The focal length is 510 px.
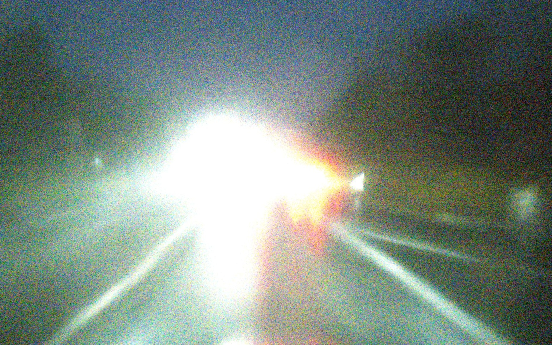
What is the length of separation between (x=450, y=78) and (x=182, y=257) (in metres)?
31.0

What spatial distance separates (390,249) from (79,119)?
90.8 ft

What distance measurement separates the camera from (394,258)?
828 cm

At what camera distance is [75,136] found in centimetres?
3206

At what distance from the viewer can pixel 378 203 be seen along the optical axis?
32684 millimetres

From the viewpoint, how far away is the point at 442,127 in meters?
33.8

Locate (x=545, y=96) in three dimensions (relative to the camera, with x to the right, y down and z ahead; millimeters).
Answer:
(11076, -2978, 21141)

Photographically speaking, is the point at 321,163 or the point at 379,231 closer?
the point at 379,231

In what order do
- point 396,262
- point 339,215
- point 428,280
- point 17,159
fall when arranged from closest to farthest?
point 428,280
point 396,262
point 339,215
point 17,159

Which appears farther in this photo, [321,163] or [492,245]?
[321,163]

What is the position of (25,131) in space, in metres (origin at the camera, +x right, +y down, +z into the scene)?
(-23.76, -3.69, 48.63)

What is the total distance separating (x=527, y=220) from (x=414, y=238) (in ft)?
20.4

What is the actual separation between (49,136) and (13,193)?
29728mm

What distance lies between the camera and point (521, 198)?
15385 millimetres

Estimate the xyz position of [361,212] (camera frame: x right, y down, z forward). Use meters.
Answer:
(5.39, 2.42, 32.63)

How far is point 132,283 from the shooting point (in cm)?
645

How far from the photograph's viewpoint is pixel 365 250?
9.28 meters

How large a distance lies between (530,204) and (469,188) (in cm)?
964

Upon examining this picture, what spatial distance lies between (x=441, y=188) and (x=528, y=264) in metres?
19.9

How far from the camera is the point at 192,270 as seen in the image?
23.1 feet

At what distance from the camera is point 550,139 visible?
20837 millimetres

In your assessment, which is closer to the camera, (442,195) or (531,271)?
(531,271)

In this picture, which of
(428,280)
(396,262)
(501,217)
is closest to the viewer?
(428,280)
